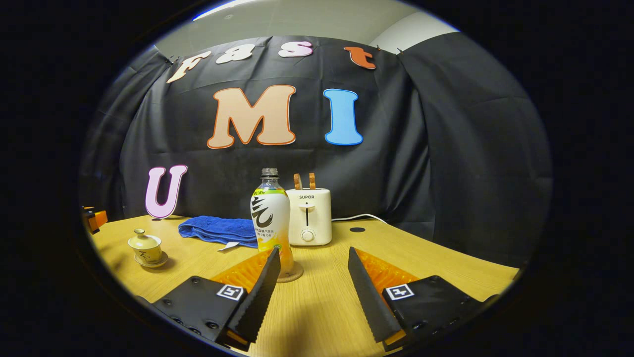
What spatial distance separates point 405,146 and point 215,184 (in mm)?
866

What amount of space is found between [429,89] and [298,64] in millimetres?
721

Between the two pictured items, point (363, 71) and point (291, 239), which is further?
point (363, 71)

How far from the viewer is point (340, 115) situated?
64.5 centimetres

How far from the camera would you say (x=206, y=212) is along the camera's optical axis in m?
0.59

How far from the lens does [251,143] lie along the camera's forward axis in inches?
23.67

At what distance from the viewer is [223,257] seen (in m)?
0.28

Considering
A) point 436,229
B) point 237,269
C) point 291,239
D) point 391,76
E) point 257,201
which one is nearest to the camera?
point 237,269

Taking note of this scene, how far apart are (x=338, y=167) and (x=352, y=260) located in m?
0.55

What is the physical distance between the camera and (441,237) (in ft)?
1.69

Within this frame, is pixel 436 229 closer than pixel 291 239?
No

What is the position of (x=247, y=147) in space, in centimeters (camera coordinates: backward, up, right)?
(-60.1, 16.7, -28.9)

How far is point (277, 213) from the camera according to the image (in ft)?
0.74

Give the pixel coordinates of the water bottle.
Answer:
(271, 218)

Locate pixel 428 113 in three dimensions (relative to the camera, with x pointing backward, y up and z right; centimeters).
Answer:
(-58.3, 39.2, 55.5)

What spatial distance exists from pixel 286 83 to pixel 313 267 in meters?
0.83

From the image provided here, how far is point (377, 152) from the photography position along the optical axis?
2.082ft

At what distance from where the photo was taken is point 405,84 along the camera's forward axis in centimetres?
62.9
